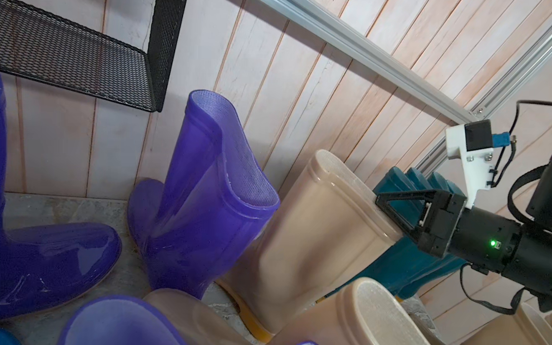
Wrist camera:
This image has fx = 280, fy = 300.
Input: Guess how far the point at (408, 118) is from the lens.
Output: Looks like 63.5 centimeters.
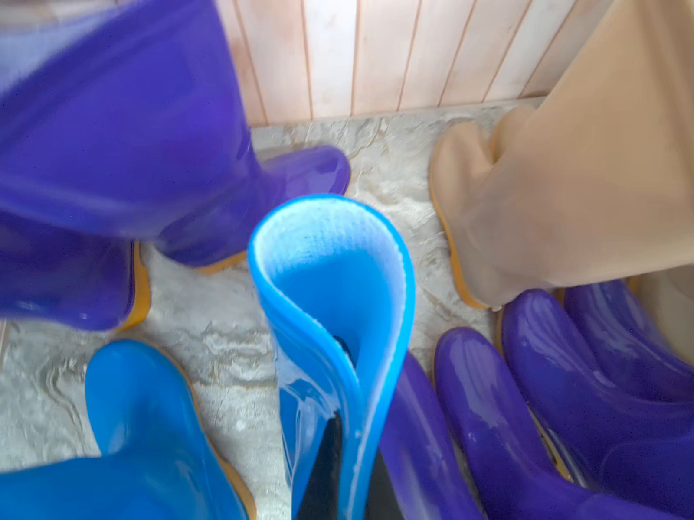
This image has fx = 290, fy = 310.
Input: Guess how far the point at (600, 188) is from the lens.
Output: Looks like 16.7 centimeters.
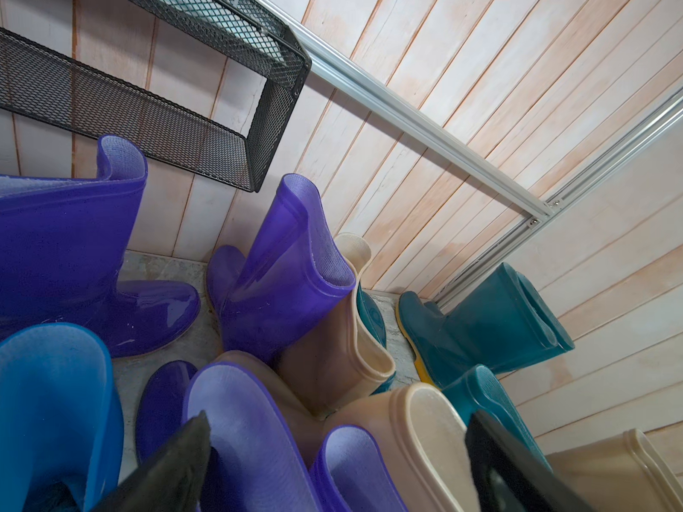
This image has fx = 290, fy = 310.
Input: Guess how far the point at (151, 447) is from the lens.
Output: Looks like 30.0 centimeters.
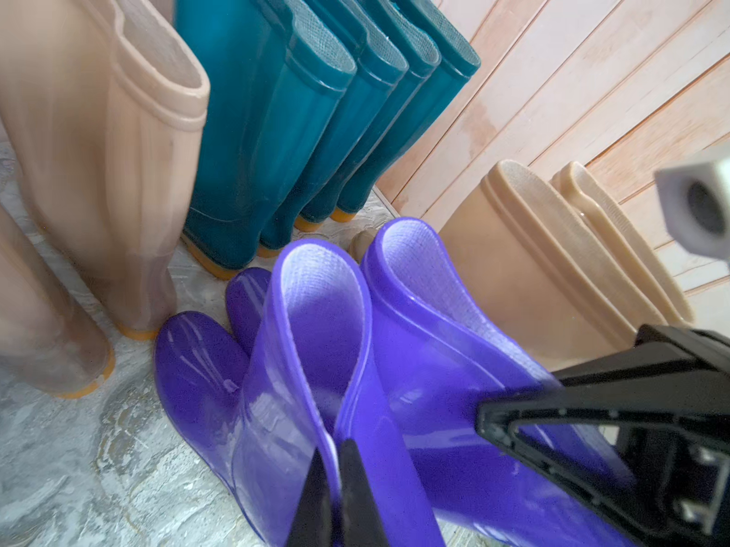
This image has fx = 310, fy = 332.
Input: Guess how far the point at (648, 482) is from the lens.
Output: Looks like 12.4 centimeters.
